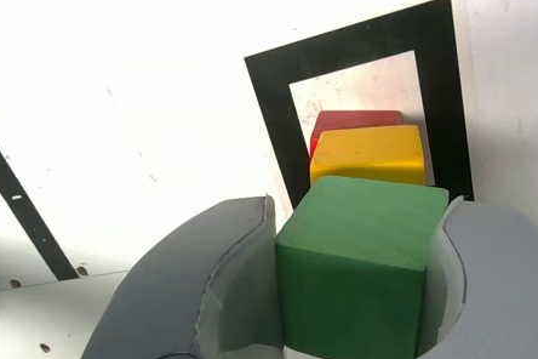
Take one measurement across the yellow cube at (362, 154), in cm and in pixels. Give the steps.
Actual size ≈ 3.9 cm
Endpoints: (314, 154), (422, 154)
Apparent size = 422 - 314 = 108 px
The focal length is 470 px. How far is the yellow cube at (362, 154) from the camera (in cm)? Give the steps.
Distance from the camera = focal length · actual size / apparent size = 470 · 3.9 / 108 = 17.0 cm
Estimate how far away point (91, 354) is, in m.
0.08
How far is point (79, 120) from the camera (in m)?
0.27
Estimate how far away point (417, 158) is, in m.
0.17
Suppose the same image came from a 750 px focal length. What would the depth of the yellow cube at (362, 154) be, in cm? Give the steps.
Distance from the camera = focal length · actual size / apparent size = 750 · 3.9 / 108 = 27.1 cm
